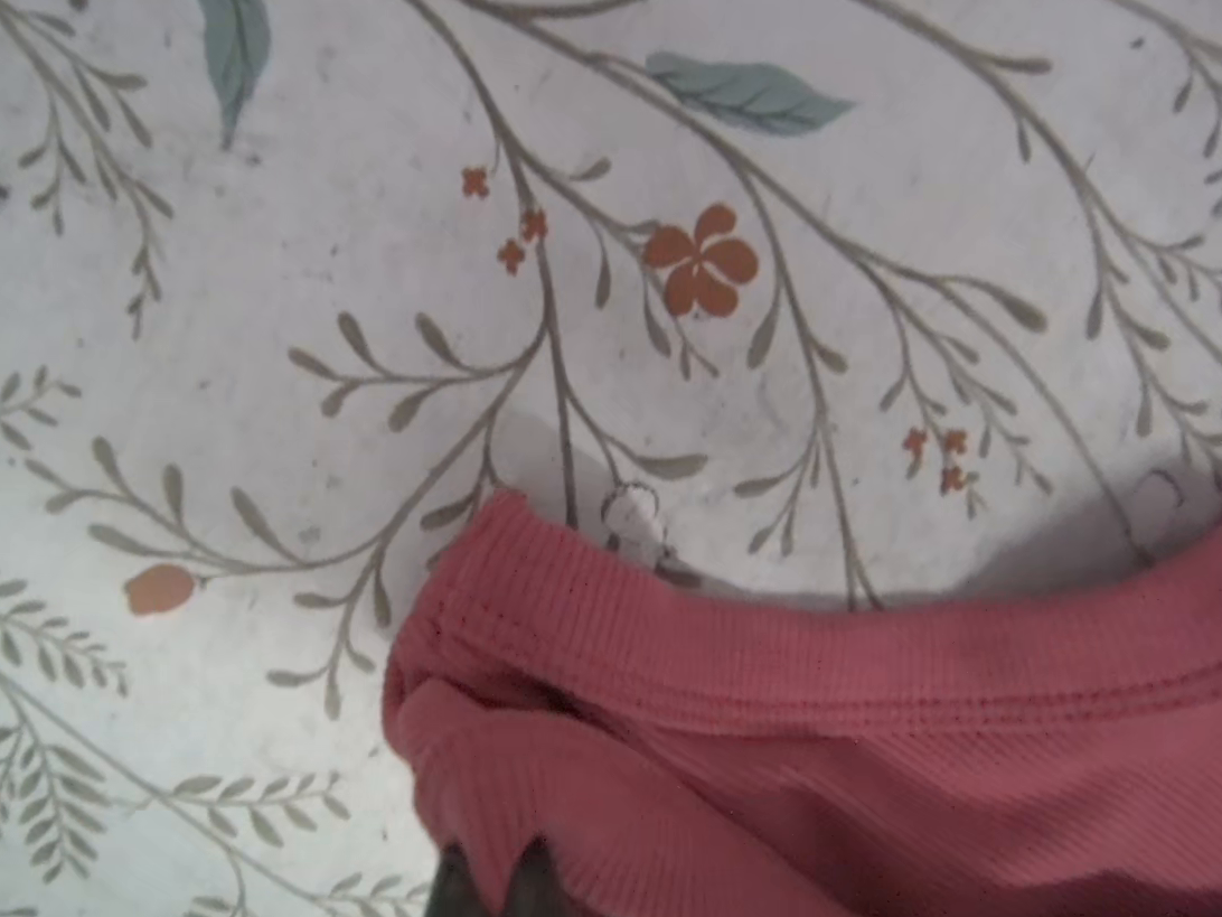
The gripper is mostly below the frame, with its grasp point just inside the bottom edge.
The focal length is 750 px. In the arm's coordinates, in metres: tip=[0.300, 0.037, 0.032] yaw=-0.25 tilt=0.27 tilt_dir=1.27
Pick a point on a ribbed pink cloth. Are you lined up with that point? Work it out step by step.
Ribbed pink cloth: pixel (1195, 845)
Going straight down, the gripper lands at: (496, 743)
Gap right in the picture ≈ 0.120 m
Gap up in the picture ≈ -0.018 m
Picture right, in the arm's axes = (cos(yaw), sin(yaw)) = (cos(-0.25), sin(-0.25)) = (0.969, -0.247)
Picture up, in the arm's axes = (-sin(yaw), cos(yaw)) = (0.247, 0.969)
Move = gap right × picture right + gap up × picture up = 0.120 × (0.969, -0.247) + (-0.018) × (0.247, 0.969) = (0.112, -0.047) m
New position = tip + move = (0.300, 0.037) + (0.112, -0.047) = (0.412, -0.010) m
Length of the move = √(0.112² + (-0.047)²) = 0.121 m
Lined up (within 0.02 m)? 0.121 ≥ 0.02, so no
